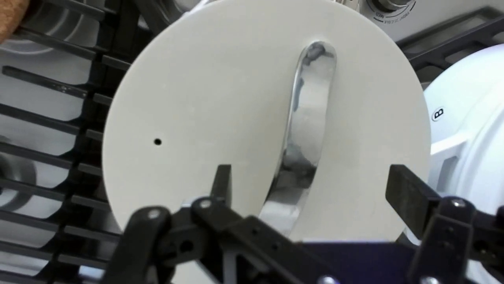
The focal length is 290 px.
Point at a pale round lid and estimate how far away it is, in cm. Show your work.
Position in the image: (202, 99)
Edge pixels: (108, 117), (428, 120)
Apparent size = √((428 - 108)² + (120 - 117)²) = 320 px
Physical size ≈ 18.8 cm
Distance from the camera = focal length · physical size / apparent size = 290 · 18.8 / 320 = 17.0 cm
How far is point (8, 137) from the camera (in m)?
0.308
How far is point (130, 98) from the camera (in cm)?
15.5
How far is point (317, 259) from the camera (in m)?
0.078
